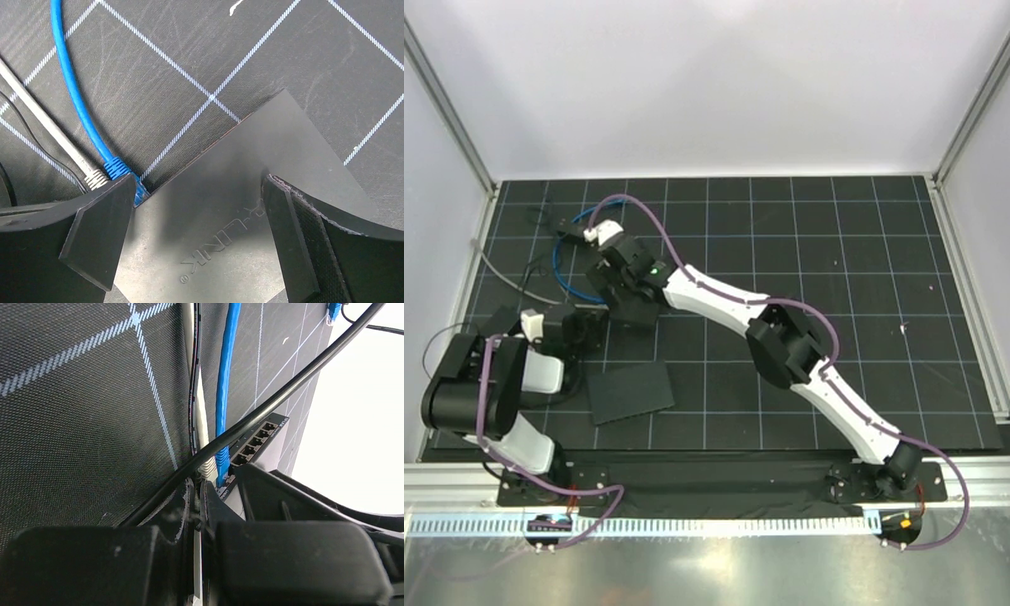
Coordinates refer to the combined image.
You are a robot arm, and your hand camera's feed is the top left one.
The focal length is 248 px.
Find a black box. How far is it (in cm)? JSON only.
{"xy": [252, 145], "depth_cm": 14.5}
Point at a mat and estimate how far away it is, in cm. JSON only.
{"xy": [190, 51], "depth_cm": 17.1}
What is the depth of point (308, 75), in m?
0.175
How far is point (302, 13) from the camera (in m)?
0.173
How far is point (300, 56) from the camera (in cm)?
17.4
